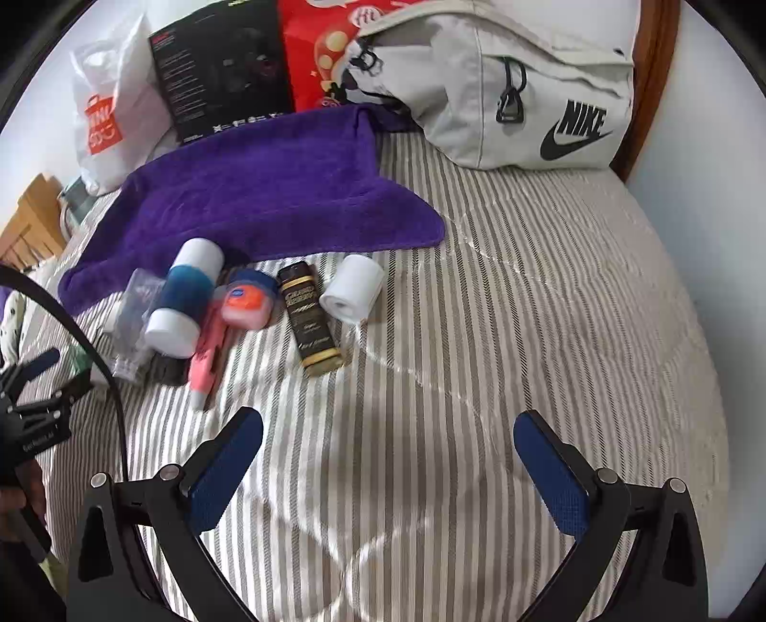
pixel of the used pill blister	Used pill blister not visible.
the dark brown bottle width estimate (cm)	2.2
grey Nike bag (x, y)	(503, 96)
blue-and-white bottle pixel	(184, 297)
